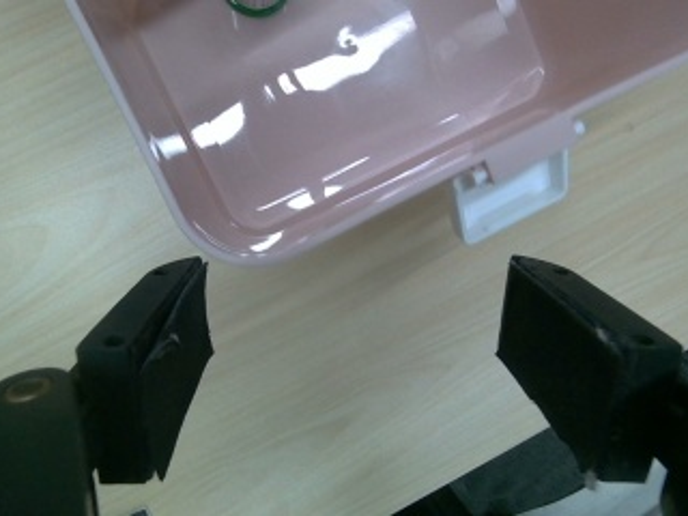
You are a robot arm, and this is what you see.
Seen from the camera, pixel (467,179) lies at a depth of 16.0 cm.
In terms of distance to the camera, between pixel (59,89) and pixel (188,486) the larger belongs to pixel (188,486).
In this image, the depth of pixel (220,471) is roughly 27.5 cm.
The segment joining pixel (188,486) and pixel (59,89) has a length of 23.6 cm.
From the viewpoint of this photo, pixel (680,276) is 32.0 cm away.
